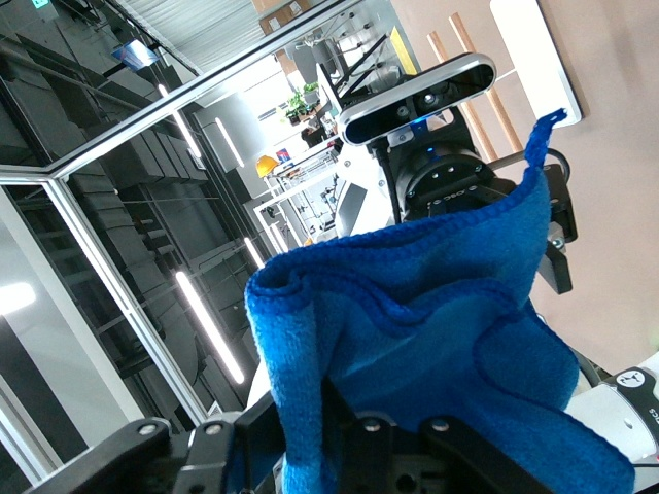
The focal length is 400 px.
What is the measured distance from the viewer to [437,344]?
0.137 metres

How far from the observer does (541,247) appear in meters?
0.140

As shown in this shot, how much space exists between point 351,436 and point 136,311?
1.331m

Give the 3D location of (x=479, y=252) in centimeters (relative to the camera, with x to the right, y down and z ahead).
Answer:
(5.0, 0.1, 13.5)

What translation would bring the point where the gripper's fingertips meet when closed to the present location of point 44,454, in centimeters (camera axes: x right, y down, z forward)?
(-46.4, 28.0, 48.9)

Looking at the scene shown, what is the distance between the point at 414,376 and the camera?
139mm

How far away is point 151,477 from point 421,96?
0.229 metres

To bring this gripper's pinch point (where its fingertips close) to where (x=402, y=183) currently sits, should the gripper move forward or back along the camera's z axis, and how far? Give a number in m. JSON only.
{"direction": "forward", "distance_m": 0.099}

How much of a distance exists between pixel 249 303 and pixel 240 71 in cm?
116.4

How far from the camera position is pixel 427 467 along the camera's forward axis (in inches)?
3.79

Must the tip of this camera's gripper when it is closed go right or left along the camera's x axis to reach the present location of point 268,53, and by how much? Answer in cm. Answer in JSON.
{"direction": "left", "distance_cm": 16.7}

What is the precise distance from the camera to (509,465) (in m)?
0.089

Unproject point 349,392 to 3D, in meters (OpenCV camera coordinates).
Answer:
(0.006, 0.049, 0.136)

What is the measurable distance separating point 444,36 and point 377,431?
3.256ft

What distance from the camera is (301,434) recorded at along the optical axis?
114 millimetres

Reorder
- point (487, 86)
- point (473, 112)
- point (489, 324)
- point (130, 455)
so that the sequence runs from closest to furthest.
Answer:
1. point (130, 455)
2. point (489, 324)
3. point (487, 86)
4. point (473, 112)

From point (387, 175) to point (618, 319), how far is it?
796mm

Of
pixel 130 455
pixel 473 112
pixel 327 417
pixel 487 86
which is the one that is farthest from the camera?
pixel 473 112

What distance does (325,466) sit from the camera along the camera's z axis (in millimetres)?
115

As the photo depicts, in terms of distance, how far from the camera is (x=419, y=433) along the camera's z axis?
0.106 m

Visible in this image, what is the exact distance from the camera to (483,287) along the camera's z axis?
13.4cm

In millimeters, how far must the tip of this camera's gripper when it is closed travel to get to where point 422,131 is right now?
180

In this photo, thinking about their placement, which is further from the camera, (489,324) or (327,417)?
(489,324)

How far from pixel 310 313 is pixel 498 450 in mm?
56

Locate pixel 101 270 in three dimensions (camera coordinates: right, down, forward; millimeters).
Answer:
(-717, 67, 1230)

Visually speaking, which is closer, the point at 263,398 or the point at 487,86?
the point at 263,398

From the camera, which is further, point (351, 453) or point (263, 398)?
point (263, 398)
